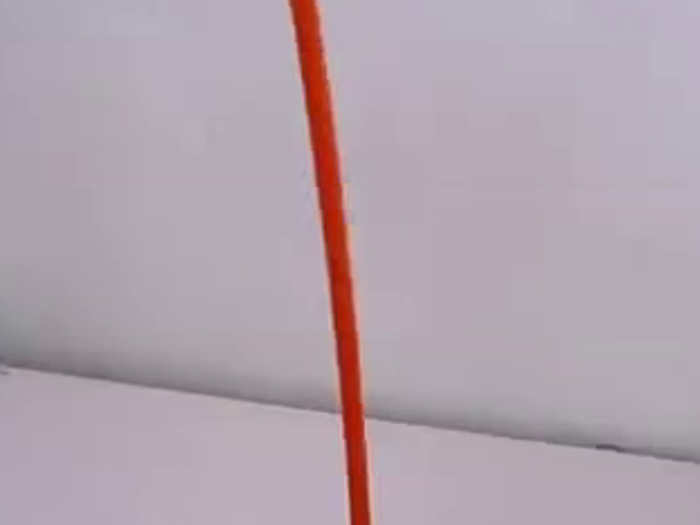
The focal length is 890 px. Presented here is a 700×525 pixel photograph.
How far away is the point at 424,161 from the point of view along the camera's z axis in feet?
1.900

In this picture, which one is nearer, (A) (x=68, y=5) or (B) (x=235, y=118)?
(A) (x=68, y=5)

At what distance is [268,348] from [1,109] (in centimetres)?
25.4

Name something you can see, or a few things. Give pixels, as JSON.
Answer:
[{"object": "tie", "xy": [325, 167]}]

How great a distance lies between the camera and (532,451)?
75.2 cm

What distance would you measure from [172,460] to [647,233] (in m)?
0.386

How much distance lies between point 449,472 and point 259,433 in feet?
0.512

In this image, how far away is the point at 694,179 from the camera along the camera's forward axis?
646 mm

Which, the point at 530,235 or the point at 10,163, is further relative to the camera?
the point at 530,235

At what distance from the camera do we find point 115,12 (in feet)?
1.557

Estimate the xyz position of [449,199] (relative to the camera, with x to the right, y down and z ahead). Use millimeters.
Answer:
(68, -43, 604)

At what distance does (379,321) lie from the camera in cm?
65.8

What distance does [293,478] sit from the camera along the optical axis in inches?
23.92

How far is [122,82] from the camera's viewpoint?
0.499 m

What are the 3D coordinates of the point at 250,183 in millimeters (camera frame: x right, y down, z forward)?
(-62, -50, 560)

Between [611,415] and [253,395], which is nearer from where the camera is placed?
[253,395]

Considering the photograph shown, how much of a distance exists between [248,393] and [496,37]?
319 millimetres

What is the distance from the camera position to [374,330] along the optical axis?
0.663m
